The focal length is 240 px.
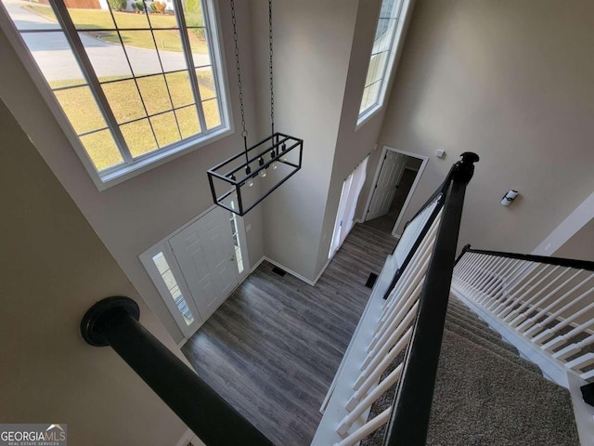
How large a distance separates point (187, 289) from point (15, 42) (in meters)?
2.79

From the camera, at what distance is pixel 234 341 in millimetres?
3762

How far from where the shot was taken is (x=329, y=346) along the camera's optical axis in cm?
378

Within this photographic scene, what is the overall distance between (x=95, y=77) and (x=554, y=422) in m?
3.60

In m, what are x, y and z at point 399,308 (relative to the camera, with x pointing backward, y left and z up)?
(-1.25, -0.53, -0.44)

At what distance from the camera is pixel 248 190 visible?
147 inches

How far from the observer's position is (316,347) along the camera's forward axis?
3.75 metres

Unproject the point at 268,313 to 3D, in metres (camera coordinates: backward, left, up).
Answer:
(-4.16, 0.48, -1.55)

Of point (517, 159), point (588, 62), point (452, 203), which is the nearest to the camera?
point (452, 203)

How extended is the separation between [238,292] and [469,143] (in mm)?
4830

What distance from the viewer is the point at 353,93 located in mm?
2951

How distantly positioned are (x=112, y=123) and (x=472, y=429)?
3.07 meters

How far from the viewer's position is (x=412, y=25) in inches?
153

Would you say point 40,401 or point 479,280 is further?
point 479,280

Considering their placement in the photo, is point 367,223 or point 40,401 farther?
point 367,223

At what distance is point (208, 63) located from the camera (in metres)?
2.56

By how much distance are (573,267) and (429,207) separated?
3.52 ft

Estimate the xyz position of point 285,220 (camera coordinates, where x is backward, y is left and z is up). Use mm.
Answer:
(-4195, 200, 40)

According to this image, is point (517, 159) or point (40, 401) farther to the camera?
point (517, 159)

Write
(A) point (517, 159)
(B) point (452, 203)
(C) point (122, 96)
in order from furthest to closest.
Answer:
(A) point (517, 159) → (C) point (122, 96) → (B) point (452, 203)

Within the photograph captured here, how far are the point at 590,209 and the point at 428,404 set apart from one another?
16.1ft

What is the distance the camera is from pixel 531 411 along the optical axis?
1273 mm

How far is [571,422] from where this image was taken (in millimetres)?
1291
